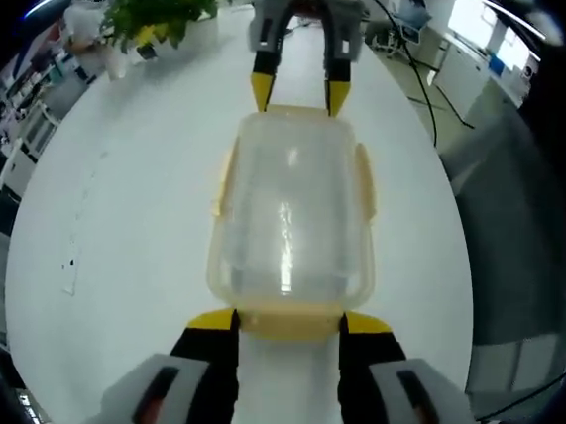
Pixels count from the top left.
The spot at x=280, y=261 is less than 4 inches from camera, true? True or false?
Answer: false
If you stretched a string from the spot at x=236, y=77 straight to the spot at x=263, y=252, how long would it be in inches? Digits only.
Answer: 14.3
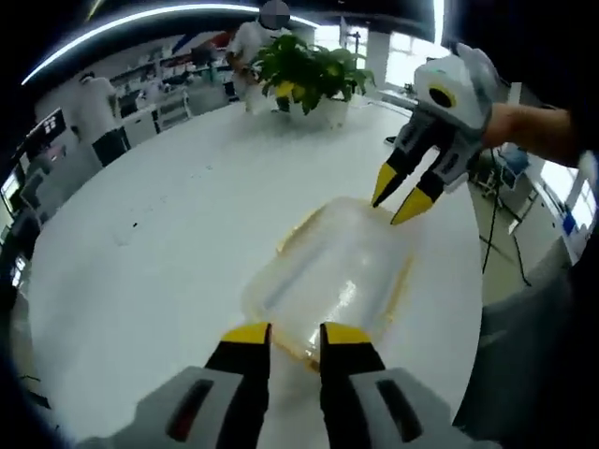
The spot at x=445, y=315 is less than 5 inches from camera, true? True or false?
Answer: false
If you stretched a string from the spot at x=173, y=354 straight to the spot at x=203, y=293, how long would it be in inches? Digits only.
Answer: 3.5
